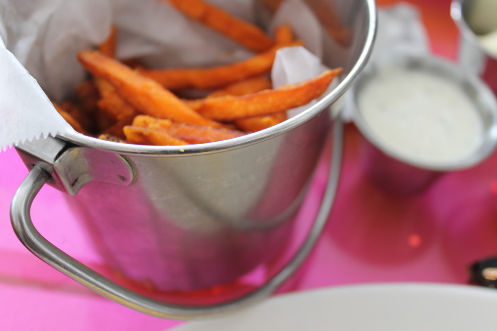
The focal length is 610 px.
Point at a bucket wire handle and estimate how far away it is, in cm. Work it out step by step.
Position in the image: (135, 297)
Endpoints: (35, 255), (316, 240)
Size in the image = √((316 − 35)² + (255 − 240)²) = 281 px
Real size ≈ 7.9 cm
Depth = focal length × real size ÷ size in the image = 610 × 7.9 ÷ 281 = 17.1 cm
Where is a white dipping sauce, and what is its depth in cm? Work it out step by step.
Position in the image: (420, 116)
Endpoints: (361, 90), (479, 141)
Size in the image = √((479 − 361)² + (141 − 90)²) = 129 px
Real size ≈ 5.3 cm
Depth = focal length × real size ÷ size in the image = 610 × 5.3 ÷ 129 = 25.1 cm
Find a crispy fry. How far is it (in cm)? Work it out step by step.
Position in the image: (216, 72)
Endpoints: (142, 74), (302, 43)
Size in the image = √((302 − 142)² + (74 − 43)²) = 163 px
Real size ≈ 5.9 cm
Depth = focal length × real size ÷ size in the image = 610 × 5.9 ÷ 163 = 22.1 cm
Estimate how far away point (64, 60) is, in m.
0.217
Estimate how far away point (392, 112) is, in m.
0.255
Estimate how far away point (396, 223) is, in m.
0.246
